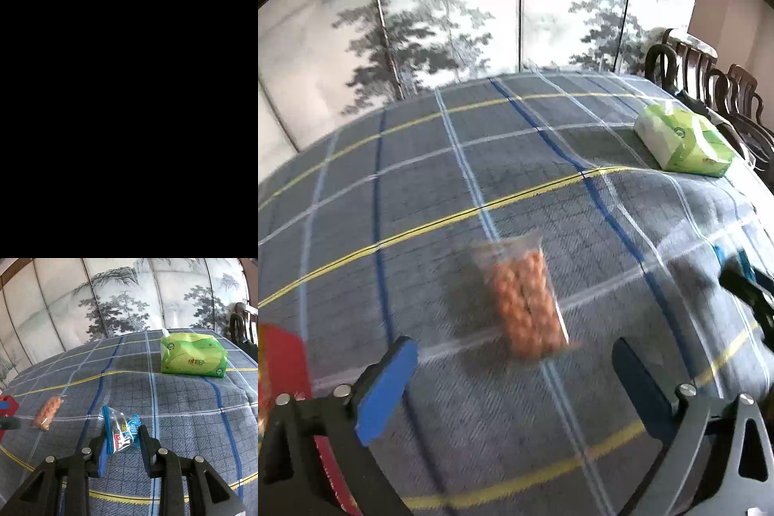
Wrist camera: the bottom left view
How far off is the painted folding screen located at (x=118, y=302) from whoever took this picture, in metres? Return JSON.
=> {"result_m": 0.788}
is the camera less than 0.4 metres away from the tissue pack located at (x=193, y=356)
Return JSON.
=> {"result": true}
